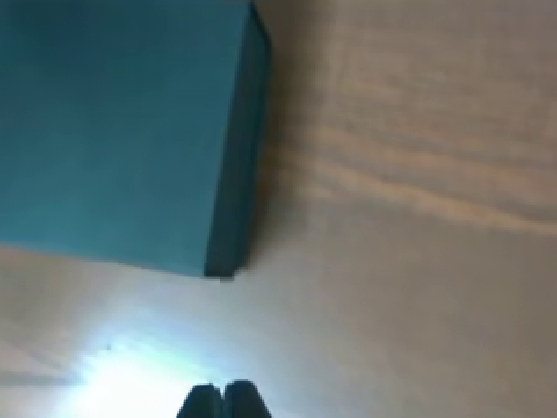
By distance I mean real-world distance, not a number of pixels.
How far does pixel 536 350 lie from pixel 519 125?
0.148 metres

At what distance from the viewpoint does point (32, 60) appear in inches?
14.83

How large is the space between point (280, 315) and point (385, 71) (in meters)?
0.192

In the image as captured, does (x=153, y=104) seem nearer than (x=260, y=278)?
Yes

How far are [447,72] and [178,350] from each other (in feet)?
0.916

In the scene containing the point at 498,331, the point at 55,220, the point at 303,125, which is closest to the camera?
the point at 55,220

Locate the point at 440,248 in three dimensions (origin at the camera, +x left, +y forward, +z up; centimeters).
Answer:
(-10.9, 40.2, -2.7)

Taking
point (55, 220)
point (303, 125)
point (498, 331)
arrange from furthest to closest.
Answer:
1. point (303, 125)
2. point (498, 331)
3. point (55, 220)

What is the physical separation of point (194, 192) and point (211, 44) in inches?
3.69

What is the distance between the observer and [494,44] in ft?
1.357

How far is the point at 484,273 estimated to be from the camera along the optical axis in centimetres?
39.5

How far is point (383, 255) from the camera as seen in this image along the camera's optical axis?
1.335 feet

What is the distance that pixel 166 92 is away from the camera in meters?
0.354

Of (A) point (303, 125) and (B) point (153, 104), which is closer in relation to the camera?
(B) point (153, 104)

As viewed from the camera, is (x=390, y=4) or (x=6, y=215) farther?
(x=390, y=4)

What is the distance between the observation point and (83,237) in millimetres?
348

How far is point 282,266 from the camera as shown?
1.371 ft

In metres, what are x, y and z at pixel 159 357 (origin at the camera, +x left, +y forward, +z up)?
(0.091, 0.424, -0.113)

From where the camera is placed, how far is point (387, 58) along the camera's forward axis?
42.5cm

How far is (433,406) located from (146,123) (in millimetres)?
264

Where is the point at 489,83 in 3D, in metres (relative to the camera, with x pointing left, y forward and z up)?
(-0.143, 0.411, 0.086)

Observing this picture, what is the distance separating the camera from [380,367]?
0.398 metres

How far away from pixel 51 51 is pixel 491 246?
324 mm
